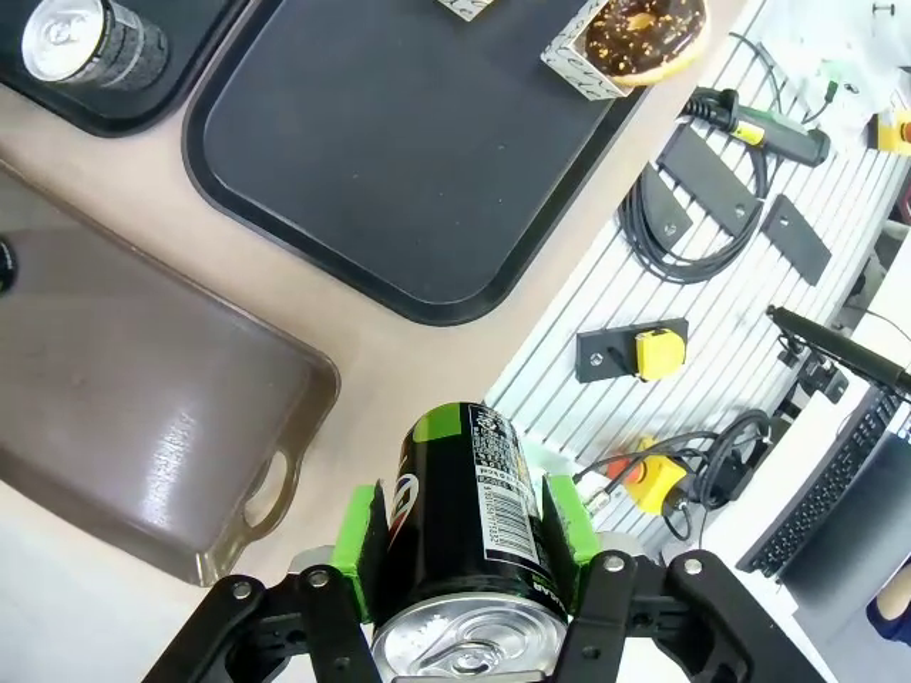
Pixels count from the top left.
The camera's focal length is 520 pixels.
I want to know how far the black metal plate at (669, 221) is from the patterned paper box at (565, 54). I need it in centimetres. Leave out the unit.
30.7
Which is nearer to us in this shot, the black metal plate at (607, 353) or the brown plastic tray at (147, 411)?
brown plastic tray
